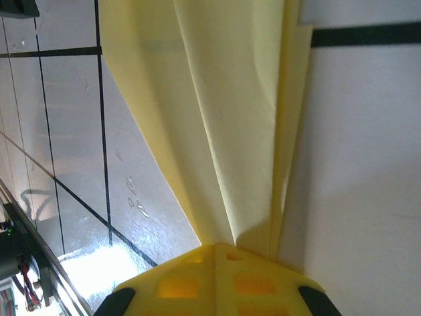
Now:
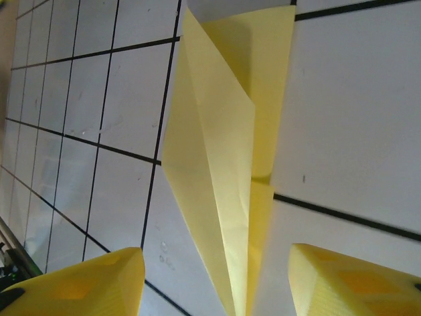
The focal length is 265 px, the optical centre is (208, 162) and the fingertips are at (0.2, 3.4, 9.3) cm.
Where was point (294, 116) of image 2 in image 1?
out of view
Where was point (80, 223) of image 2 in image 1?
[47, 166]
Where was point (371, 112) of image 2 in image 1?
out of view
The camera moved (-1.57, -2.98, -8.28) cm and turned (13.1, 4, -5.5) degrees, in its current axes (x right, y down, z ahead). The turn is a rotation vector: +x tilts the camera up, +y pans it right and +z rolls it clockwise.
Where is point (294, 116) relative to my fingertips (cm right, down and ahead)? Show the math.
Match in image 1: out of view, so can't triangulate
Depth by eye: about 14.5 cm
Right of the camera = (x - centre x) * depth / focal length = (294 - 208) * 14.5 / 265 = 4.7 cm
Down from the camera = (y - centre y) * depth / focal length = (116 - 162) * 14.5 / 265 = -2.5 cm
From the fingertips = (right, down, depth) - fingertips = (4.7, -2.5, 14.5) - (0.2, 3.4, 9.3) = (4.5, -5.9, 5.2) cm
If I closed now, would that point be between the fingertips? no
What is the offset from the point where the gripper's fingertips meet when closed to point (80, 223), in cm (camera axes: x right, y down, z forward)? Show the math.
Match in image 1: (47, 166)
Lens distortion: small
Without the rotation = (47, 166) rotated by (-13.1, -4, 5.5) degrees = (14, 212)
Shift in x = 14 - 80 = -66 px
Pixels from centre = 14 - 208 = -194 px
Depth = (focal length * move right - pixels from centre * move ahead) / shift = (265 * (-1.57) - (-194) * (-8.28)) / (-66) = (-416.05 - 1606.32) / (-66) = -2022.37 / (-66) = 30.6 cm
Right of the camera: about -14.9 cm
Down from the camera: about 7.2 cm
From the fingertips = (right, down, depth) - fingertips = (-14.9, 7.2, 30.6) - (0.2, 3.4, 9.3) = (-15.1, 3.8, 21.3) cm
If I closed now, would that point be between the fingertips? no
